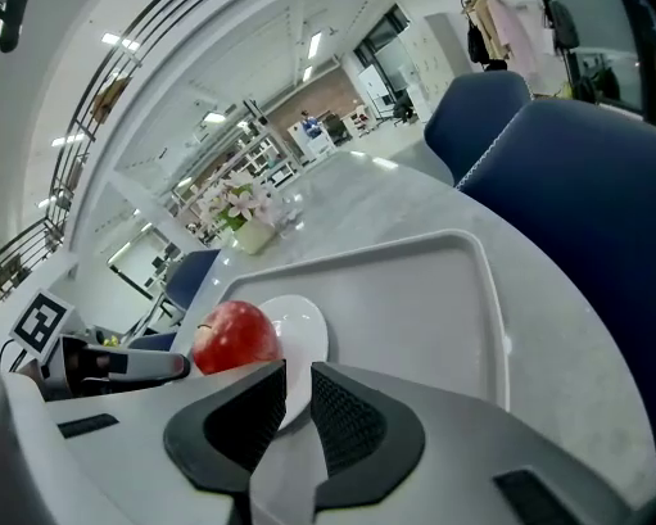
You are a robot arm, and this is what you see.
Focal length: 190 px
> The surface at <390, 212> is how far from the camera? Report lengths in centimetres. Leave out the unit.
28.6
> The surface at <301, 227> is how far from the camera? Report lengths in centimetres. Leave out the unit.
42.6
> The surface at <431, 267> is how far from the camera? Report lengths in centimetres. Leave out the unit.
17.3
